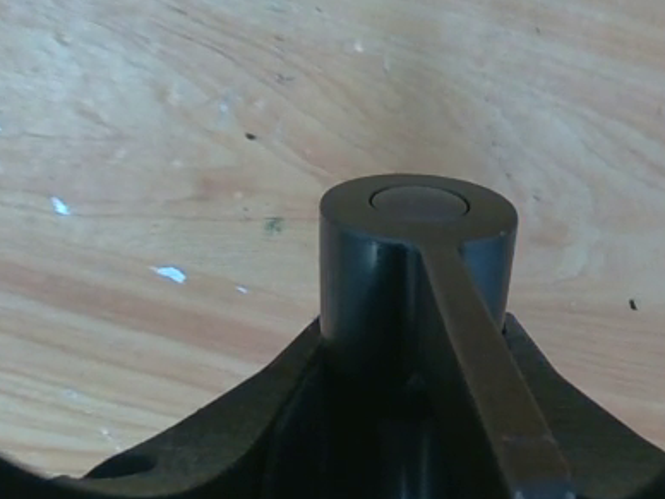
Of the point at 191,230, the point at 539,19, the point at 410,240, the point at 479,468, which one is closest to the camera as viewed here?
the point at 479,468

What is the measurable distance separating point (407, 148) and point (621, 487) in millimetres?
102

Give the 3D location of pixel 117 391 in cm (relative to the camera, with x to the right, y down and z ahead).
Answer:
(-5.0, 3.3, 18.5)

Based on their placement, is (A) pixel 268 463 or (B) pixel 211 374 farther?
(B) pixel 211 374

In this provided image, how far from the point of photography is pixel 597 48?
0.482 feet

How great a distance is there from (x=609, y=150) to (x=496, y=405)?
101mm

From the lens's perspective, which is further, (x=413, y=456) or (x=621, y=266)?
(x=621, y=266)

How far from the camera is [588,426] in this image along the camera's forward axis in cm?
8.5

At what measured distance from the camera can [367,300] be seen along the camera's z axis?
0.103 metres

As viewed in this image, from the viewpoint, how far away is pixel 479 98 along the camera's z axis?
15.2cm

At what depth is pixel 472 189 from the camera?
0.117 meters

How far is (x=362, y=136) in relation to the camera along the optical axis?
15.7 cm

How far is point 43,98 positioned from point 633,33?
0.394 ft

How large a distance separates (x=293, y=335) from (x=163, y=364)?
31 mm

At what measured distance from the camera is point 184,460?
81 mm

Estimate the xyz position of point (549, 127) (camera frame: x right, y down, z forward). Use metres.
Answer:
(0.047, -0.026, 0.154)

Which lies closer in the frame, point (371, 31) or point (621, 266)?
point (371, 31)

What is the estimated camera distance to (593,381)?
0.181 metres

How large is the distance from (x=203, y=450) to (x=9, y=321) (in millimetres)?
109

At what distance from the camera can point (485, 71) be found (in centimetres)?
15.0

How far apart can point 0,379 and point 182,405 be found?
41 millimetres

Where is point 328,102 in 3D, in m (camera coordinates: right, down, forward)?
(0.000, -0.030, 0.154)

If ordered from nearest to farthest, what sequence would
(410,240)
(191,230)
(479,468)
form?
1. (479,468)
2. (410,240)
3. (191,230)
